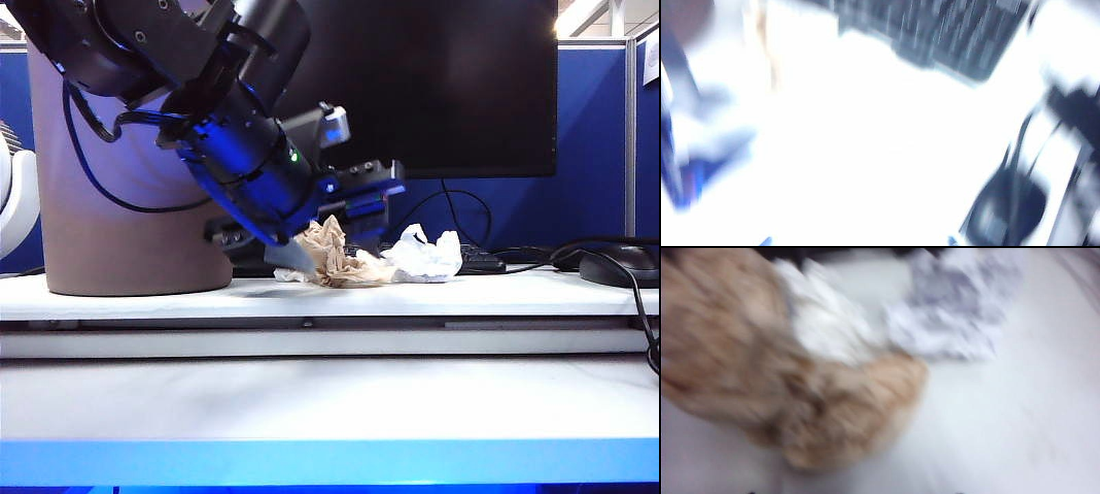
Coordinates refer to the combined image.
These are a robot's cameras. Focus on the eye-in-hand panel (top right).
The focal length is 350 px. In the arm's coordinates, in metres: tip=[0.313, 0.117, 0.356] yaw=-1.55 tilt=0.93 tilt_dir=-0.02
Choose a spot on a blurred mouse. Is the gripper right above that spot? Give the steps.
Blurred mouse: pixel (1006, 212)
Where the gripper would land: (870, 243)
Gap right in the image ≈ 0.125 m
Gap up in the image ≈ 0.030 m
Image right, in the arm's axes = (cos(yaw), sin(yaw)) = (cos(-1.55), sin(-1.55)) = (0.021, -1.000)
Image up, in the arm's axes = (-sin(yaw), cos(yaw)) = (1.000, 0.021)
Move = gap right * image right + gap up * image up = 0.125 * (0.021, -1.000) + 0.030 * (1.000, 0.021) = (0.033, -0.124) m
Goal = tip + move = (0.313, 0.117) + (0.033, -0.124) = (0.346, -0.007) m
Distance to move = sqrt(0.033^2 + (-0.124)^2) = 0.128 m
Lined up (within 0.02 m)? 0.128 >= 0.02, so no
